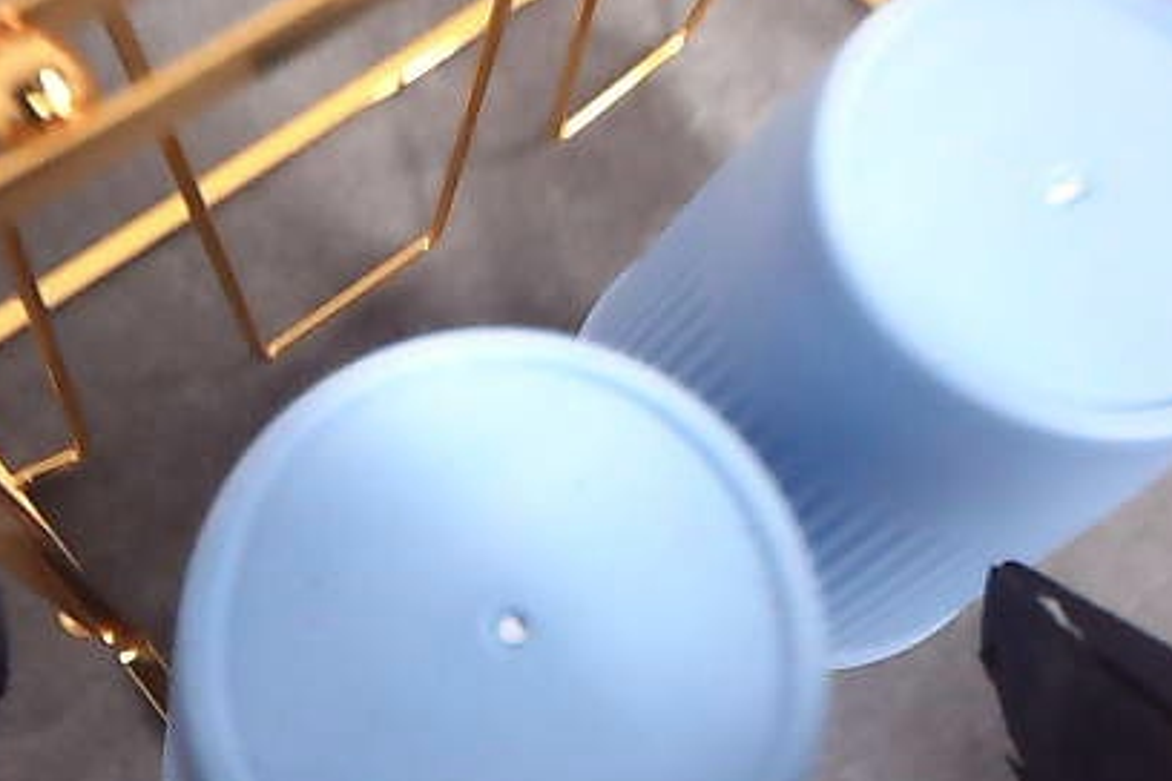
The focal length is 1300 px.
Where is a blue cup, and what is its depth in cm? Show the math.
Pixel: (1029, 251)
Edge pixels: (829, 69), (1147, 484)
Size in pixels = √((1147 − 829)² + (484 − 69)²) = 523 px
Real size ≈ 5.6 cm
Depth = focal length × real size / size in pixels = 1300 × 5.6 / 523 = 13.9 cm
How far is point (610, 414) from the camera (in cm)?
12.3
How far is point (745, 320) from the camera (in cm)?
15.3
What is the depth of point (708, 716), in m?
0.113
